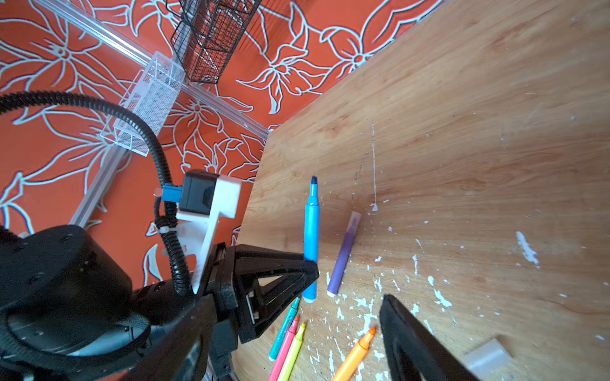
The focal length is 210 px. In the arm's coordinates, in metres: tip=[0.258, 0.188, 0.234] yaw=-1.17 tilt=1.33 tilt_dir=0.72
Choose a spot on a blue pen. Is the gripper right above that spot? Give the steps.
Blue pen: pixel (312, 208)
Going straight down, the gripper lands at: (482, 341)
Offset right in the image ≈ -0.043 m
Offset up in the image ≈ 0.095 m
Image right, in the arm's axes = (cos(yaw), sin(yaw)) = (cos(-1.17), sin(-1.17)) = (0.390, -0.921)
Image up, in the arm's axes = (-sin(yaw), cos(yaw)) = (0.921, 0.390)
Move = offset right × image right + offset up × image up = -0.043 × (0.390, -0.921) + 0.095 × (0.921, 0.390) = (0.071, 0.077) m
New position = tip + move = (0.258, 0.188) + (0.071, 0.077) = (0.329, 0.265) m
Length of the move = √(0.071² + 0.077²) = 0.105 m
Lined up (within 0.02 m)? 0.105 ≥ 0.02, so no
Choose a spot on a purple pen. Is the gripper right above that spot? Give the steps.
Purple pen: pixel (354, 220)
Going straight down, the gripper lands at: (482, 341)
Offset right in the image ≈ -0.103 m
Offset up in the image ≈ 0.167 m
Image right, in the arm's axes = (cos(yaw), sin(yaw)) = (cos(-1.17), sin(-1.17)) = (0.390, -0.921)
Image up, in the arm's axes = (-sin(yaw), cos(yaw)) = (0.921, 0.390)
Move = offset right × image right + offset up × image up = -0.103 × (0.390, -0.921) + 0.167 × (0.921, 0.390) = (0.114, 0.160) m
New position = tip + move = (0.258, 0.188) + (0.114, 0.160) = (0.372, 0.348) m
Length of the move = √(0.114² + 0.160²) = 0.196 m
Lined up (within 0.02 m)? 0.196 ≥ 0.02, so no
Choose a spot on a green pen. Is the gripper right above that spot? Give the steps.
Green pen: pixel (291, 315)
Going straight down, the gripper lands at: (482, 341)
Offset right in the image ≈ -0.277 m
Offset up in the image ≈ 0.061 m
Image right, in the arm's axes = (cos(yaw), sin(yaw)) = (cos(-1.17), sin(-1.17)) = (0.390, -0.921)
Image up, in the arm's axes = (-sin(yaw), cos(yaw)) = (0.921, 0.390)
Move = offset right × image right + offset up × image up = -0.277 × (0.390, -0.921) + 0.061 × (0.921, 0.390) = (-0.052, 0.279) m
New position = tip + move = (0.258, 0.188) + (-0.052, 0.279) = (0.206, 0.467) m
Length of the move = √((-0.052)² + 0.279²) = 0.284 m
Lined up (within 0.02 m)? 0.284 ≥ 0.02, so no
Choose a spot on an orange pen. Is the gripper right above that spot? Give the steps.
Orange pen: pixel (356, 355)
Going straight down, the gripper lands at: (482, 341)
Offset right in the image ≈ -0.137 m
Offset up in the image ≈ -0.001 m
Image right, in the arm's axes = (cos(yaw), sin(yaw)) = (cos(-1.17), sin(-1.17)) = (0.390, -0.921)
Image up, in the arm's axes = (-sin(yaw), cos(yaw)) = (0.921, 0.390)
Move = offset right × image right + offset up × image up = -0.137 × (0.390, -0.921) + (-0.001) × (0.921, 0.390) = (-0.054, 0.126) m
New position = tip + move = (0.258, 0.188) + (-0.054, 0.126) = (0.204, 0.314) m
Length of the move = √((-0.054)² + 0.126²) = 0.137 m
Lined up (within 0.02 m)? 0.137 ≥ 0.02, so no
